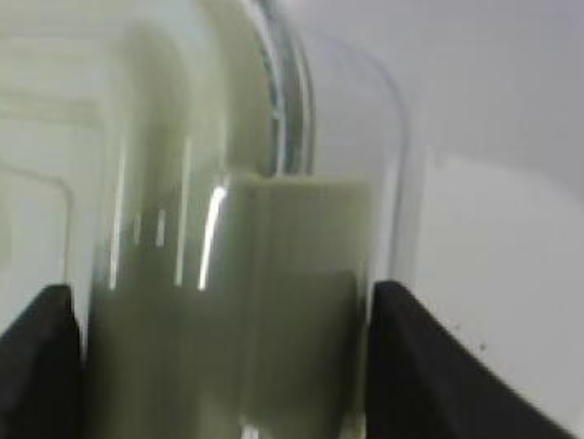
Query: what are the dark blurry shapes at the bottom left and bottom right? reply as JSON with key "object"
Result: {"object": "gripper fingers"}
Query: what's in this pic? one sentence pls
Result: A blurry close-up of a pale green block-like object between dark gripper fingers, next to a translucent container with a rounded corner on a light surface.
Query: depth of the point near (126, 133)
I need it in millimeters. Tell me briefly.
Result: The point near (126, 133) sits about 99 millimeters away.
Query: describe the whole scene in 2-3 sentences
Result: A wrist or gripper camera looks closely at a glossy, pale green object in the lower middle, with dark gripper fingers at the lower left and right. Behind it on the left is a pale greenish container or lid with rounded corners and a clear edge. The surface on the right is plain whitish grey with a few small dark specks, and the image is quite blurry.
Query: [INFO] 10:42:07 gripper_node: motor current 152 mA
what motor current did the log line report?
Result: The log reported a motor current of 152 mA.
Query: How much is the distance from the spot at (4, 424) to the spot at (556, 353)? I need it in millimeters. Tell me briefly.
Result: They're about 108 millimeters apart.
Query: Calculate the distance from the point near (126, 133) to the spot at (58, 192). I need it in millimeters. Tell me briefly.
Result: 22 millimeters
